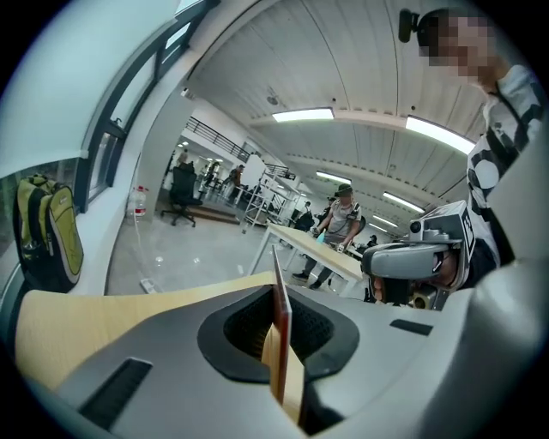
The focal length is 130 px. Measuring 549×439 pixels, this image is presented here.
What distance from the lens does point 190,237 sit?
1.72 m

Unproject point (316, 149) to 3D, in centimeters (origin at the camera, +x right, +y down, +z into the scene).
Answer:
(118.8, -200.8, 321.9)

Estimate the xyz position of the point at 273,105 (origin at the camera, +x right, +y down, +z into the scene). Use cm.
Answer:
(-1.5, -242.2, 216.6)

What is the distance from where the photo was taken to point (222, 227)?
109.73 inches

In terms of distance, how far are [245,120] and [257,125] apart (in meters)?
0.36

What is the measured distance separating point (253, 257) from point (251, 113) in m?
3.38

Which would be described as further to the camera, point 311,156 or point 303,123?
point 311,156

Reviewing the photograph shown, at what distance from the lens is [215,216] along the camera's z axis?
3.02 metres

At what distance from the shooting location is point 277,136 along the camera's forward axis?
11.101ft

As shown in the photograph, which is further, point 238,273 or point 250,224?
point 250,224

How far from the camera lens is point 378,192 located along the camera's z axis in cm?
362.5

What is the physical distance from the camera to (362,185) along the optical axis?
384.3 centimetres

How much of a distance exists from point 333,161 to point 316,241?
2.97 meters

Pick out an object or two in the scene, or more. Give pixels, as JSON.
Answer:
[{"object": "card stand", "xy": [280, 317]}]

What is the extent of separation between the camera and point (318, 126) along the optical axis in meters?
2.28

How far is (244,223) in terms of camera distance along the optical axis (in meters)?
3.91

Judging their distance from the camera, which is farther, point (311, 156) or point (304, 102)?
point (311, 156)

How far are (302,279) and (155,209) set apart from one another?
289.5cm
